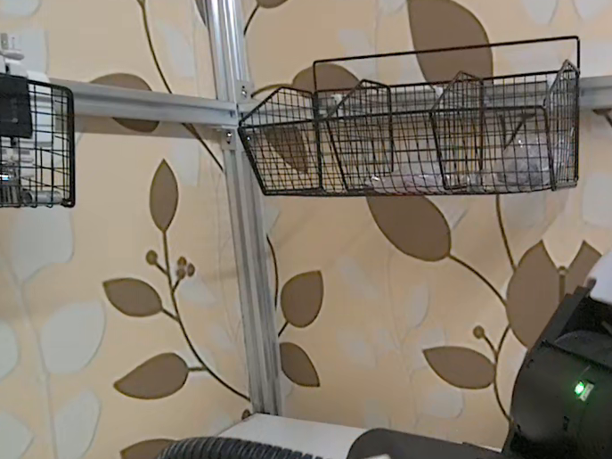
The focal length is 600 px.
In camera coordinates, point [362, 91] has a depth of 31.4 in.
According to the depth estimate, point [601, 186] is 25.7 in from the camera.
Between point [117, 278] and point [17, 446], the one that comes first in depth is point [17, 446].
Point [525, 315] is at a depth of 28.4 in.
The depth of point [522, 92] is 26.1 in.
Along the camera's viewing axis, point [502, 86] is 27.0 in out.
